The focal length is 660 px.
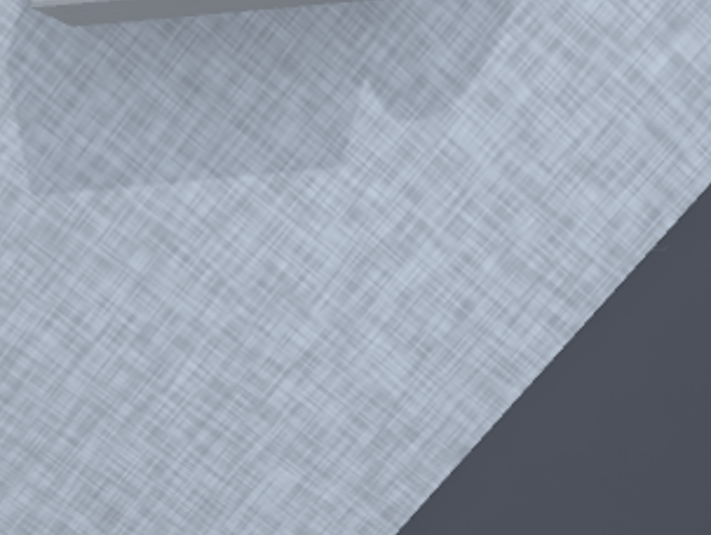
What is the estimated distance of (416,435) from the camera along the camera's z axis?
21.7 centimetres

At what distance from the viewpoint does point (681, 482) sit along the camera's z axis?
0.721 feet

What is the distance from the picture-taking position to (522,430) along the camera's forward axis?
21.8 centimetres

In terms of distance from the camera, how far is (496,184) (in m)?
0.203

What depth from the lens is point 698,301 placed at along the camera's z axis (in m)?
0.210

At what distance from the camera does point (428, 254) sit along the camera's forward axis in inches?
8.16

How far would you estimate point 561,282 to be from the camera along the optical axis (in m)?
0.207

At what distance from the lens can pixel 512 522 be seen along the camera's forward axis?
0.224m

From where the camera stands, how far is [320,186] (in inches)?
8.07
